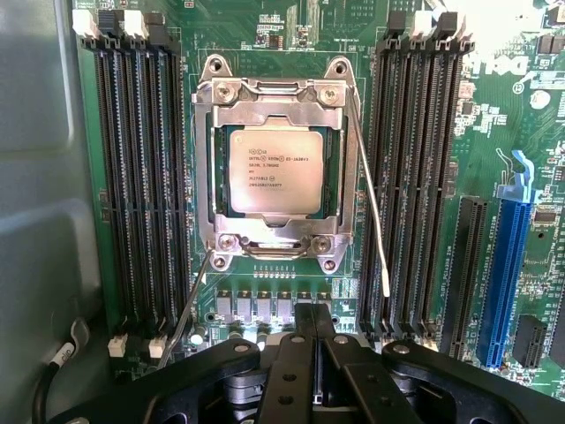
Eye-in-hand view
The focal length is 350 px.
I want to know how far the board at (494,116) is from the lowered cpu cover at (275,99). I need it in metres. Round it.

0.10

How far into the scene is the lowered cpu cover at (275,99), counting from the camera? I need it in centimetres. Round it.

15

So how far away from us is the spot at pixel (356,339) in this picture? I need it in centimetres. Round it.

11

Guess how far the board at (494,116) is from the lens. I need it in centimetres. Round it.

16

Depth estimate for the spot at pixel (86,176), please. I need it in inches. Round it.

7

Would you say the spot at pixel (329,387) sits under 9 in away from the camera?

yes

